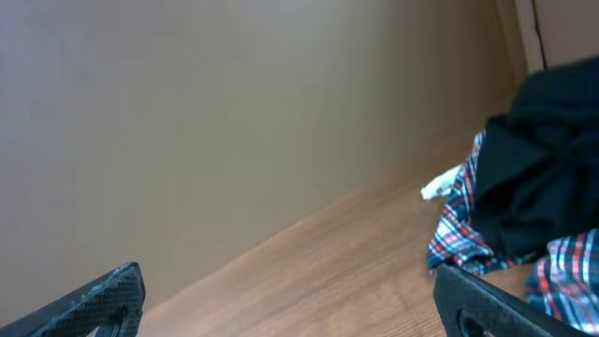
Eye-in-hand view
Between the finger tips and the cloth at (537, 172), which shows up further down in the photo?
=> The finger tips.
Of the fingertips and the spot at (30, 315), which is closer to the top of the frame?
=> The fingertips.
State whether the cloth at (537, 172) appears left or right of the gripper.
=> Right.
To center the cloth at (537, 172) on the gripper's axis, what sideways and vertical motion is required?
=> Right 241 mm, down 59 mm.
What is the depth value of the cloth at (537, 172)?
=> 302 mm.
